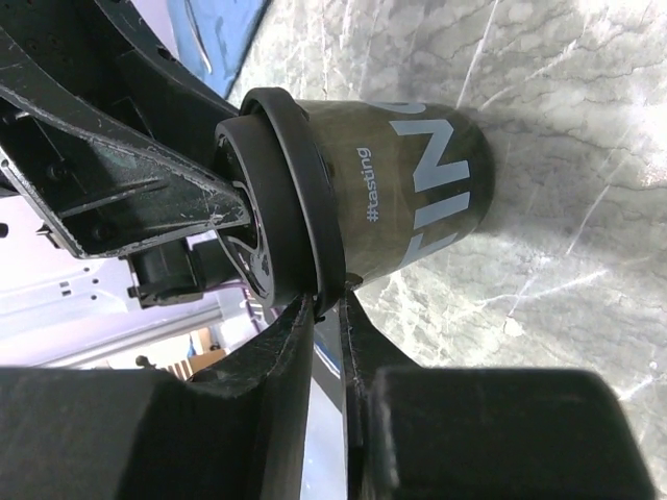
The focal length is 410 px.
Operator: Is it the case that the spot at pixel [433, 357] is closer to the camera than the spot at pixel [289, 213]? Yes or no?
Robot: no
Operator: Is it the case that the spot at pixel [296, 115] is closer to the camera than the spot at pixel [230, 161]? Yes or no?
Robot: yes
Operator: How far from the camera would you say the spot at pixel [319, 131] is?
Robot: 14.0 centimetres from the camera.
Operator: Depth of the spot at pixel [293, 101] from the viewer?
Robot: About 13.5 centimetres from the camera.
